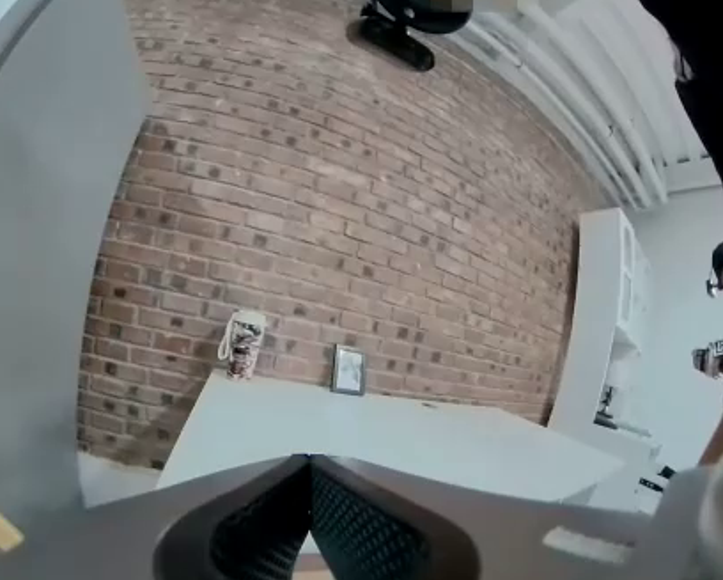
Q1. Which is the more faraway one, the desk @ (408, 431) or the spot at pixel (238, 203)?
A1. spot at pixel (238, 203)

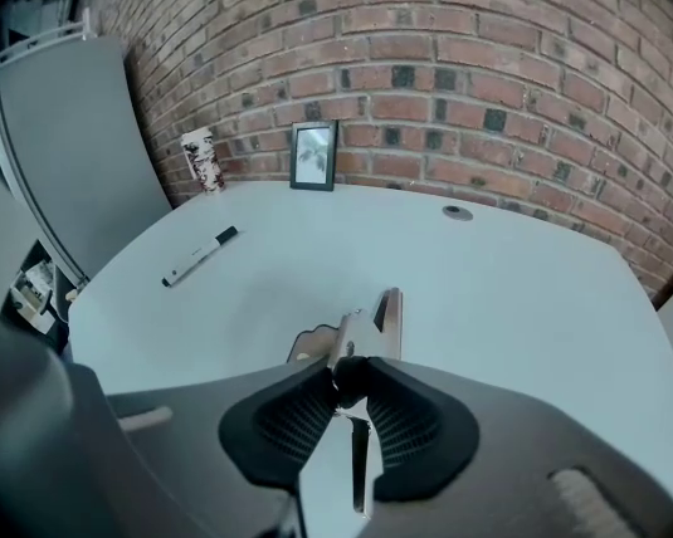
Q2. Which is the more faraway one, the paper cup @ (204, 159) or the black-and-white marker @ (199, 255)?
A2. paper cup

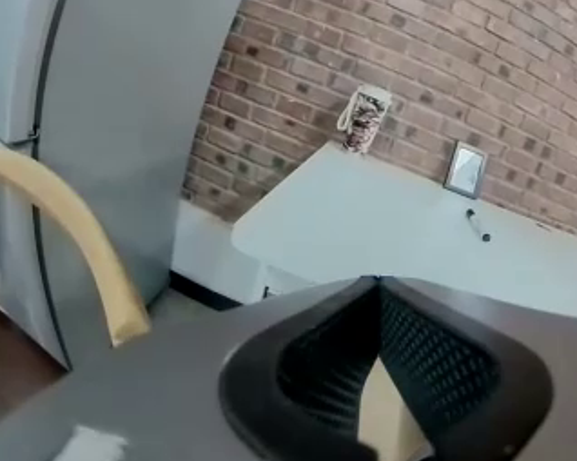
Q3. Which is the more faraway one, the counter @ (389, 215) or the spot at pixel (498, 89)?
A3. spot at pixel (498, 89)

